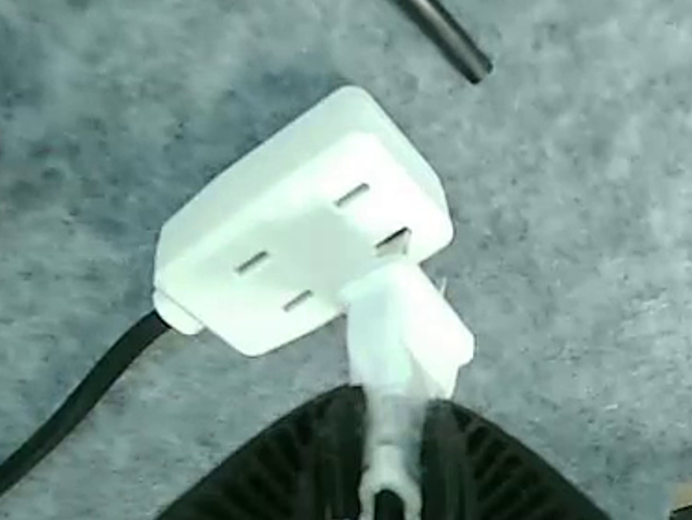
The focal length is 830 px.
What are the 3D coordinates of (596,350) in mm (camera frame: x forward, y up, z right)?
(187, -21, 57)

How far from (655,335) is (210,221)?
105mm

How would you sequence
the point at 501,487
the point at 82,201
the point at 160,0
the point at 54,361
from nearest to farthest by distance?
the point at 501,487 → the point at 160,0 → the point at 82,201 → the point at 54,361

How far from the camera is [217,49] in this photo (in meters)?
0.14

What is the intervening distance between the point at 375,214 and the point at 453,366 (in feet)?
0.10

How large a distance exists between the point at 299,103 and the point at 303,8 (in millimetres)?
17

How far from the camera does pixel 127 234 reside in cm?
16.5

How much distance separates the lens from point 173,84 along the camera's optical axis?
148mm

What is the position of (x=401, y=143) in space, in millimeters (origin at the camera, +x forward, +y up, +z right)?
(146, 20, 10)

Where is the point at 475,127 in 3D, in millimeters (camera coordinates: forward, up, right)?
(154, 25, 24)

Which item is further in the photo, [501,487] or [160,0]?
[160,0]

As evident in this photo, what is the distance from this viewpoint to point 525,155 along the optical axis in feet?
0.52

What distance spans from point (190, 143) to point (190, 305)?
29 millimetres

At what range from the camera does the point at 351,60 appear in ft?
0.48

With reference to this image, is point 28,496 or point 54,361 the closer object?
point 54,361

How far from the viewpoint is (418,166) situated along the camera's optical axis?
14.9cm

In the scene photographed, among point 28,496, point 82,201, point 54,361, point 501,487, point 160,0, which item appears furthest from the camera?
point 28,496

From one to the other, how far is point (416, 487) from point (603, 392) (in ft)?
0.31

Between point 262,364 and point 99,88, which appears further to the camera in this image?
point 262,364

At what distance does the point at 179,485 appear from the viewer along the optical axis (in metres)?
0.20

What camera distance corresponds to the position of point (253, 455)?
11.1cm

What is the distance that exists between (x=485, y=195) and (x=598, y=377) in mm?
59

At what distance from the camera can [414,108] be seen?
15.2 centimetres
